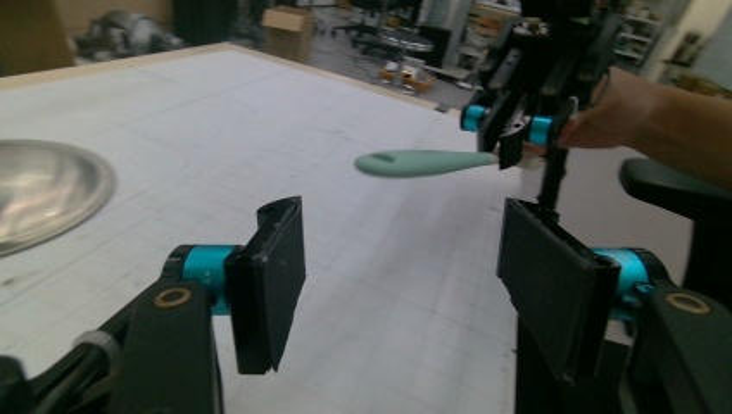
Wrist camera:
The distance between the camera and pixel 221,87 comes out to 48.2 cm.
Of pixel 646,192 and pixel 111,37, the one sitting further away is pixel 111,37.
The distance between the camera and pixel 242,43 comes out to 316.2 cm.
Of pixel 346,178 and pixel 637,269, nearest the camera position is pixel 637,269.
